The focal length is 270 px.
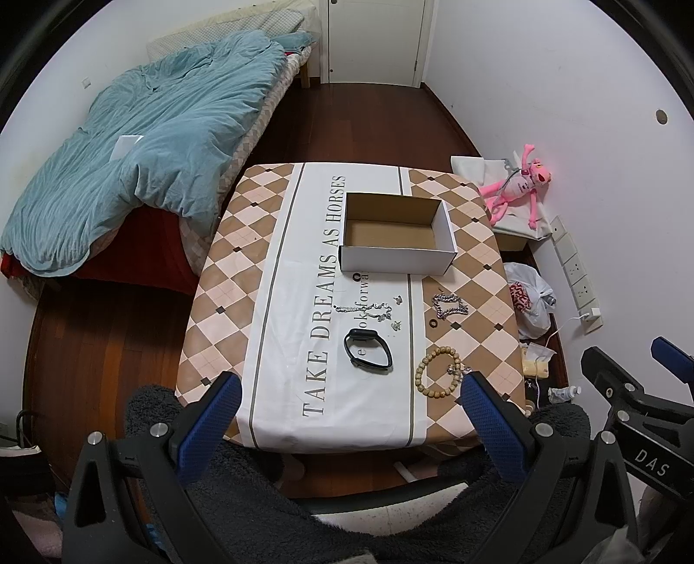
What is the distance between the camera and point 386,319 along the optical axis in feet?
1.325

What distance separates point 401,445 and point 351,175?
540 mm

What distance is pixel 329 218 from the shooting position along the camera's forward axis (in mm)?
494

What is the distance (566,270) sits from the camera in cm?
71.8

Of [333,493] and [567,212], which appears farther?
[567,212]

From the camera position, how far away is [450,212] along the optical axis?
513 millimetres

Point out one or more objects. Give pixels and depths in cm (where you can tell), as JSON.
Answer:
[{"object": "wooden bead bracelet", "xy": [438, 372]}, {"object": "chunky silver chain", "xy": [451, 306]}, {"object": "black fitness band", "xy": [368, 350]}, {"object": "open white cardboard box", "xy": [397, 260], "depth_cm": 40.7}, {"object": "thin silver necklace", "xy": [363, 309]}]

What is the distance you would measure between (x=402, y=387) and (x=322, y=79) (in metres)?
2.588

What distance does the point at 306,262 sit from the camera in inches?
17.61

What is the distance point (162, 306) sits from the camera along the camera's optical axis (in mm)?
858

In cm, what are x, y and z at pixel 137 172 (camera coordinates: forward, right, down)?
(36.7, -42.4, -24.7)

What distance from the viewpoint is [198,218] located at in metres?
0.474

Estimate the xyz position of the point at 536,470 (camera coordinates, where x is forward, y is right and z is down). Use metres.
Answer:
(0.046, 0.051, 0.047)

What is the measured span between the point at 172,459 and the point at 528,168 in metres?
1.163

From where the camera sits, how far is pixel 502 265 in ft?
1.495

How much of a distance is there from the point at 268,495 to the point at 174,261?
1.895ft

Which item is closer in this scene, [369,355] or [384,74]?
[369,355]

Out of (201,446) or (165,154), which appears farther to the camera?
(165,154)
